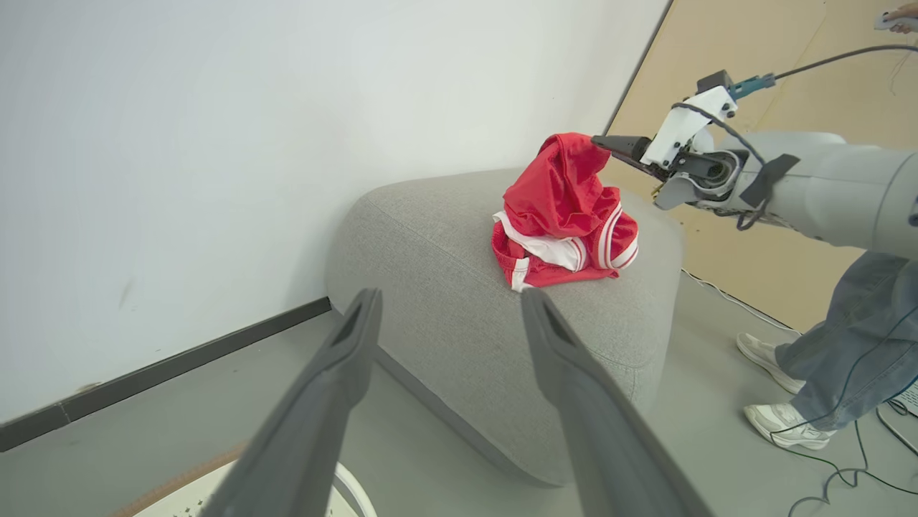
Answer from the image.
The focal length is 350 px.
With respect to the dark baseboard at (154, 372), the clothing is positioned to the right in the frame.
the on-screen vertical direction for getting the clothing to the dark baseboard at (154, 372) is down
